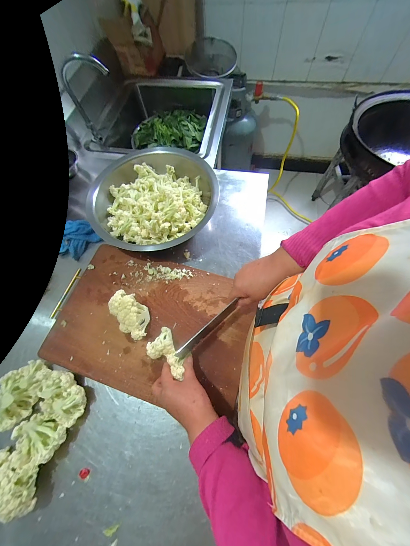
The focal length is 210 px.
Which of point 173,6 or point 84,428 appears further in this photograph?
point 173,6

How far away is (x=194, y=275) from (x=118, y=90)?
37.68 inches

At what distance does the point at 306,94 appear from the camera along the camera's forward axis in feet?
4.253

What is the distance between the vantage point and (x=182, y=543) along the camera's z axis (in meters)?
0.378

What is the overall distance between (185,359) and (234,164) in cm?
138.8

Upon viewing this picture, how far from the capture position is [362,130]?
1.097 metres

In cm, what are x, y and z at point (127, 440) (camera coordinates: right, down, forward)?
(-16.4, 35.5, 43.8)

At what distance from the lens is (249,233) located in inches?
24.76

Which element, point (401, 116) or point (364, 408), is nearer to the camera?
point (364, 408)

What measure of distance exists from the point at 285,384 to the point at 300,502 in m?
0.071

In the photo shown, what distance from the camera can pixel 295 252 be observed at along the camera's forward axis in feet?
1.159

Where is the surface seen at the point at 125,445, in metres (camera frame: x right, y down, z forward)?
(-0.167, 0.362, 0.434)

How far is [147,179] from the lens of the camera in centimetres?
62.1

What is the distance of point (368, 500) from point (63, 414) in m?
0.530

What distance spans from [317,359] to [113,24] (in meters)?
1.245

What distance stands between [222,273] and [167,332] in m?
0.219

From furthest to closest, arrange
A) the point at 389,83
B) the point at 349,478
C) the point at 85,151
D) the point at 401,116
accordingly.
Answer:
1. the point at 389,83
2. the point at 401,116
3. the point at 85,151
4. the point at 349,478

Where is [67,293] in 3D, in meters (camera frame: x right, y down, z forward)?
(-0.370, 0.054, 0.555)

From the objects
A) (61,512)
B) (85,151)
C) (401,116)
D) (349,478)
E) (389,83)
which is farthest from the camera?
(389,83)

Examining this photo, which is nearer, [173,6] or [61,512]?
[61,512]

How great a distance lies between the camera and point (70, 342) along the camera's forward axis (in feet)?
1.631

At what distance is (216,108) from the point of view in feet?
2.916

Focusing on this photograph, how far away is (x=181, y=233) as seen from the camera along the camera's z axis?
0.583m
